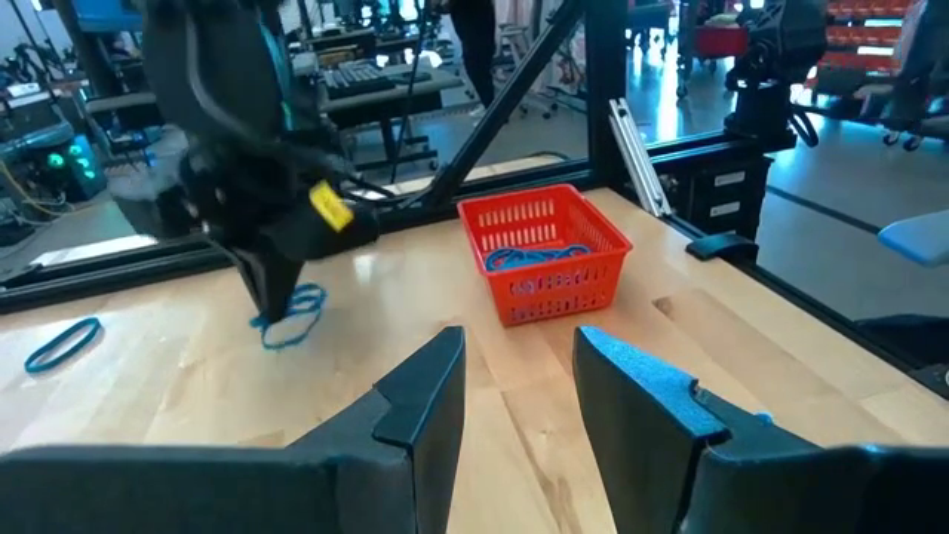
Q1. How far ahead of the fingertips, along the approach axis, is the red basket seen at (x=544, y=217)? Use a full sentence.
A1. The axial distance from the jaws to the red basket seen at (x=544, y=217) is 37.0 centimetres.

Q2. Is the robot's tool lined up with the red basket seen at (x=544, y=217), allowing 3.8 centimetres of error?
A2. No

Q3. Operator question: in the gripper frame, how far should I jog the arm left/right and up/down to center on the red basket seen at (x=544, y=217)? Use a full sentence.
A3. The sideways and vertical offset from the gripper's axis to the red basket seen at (x=544, y=217) is 5.4 centimetres to the right and 5.6 centimetres down.

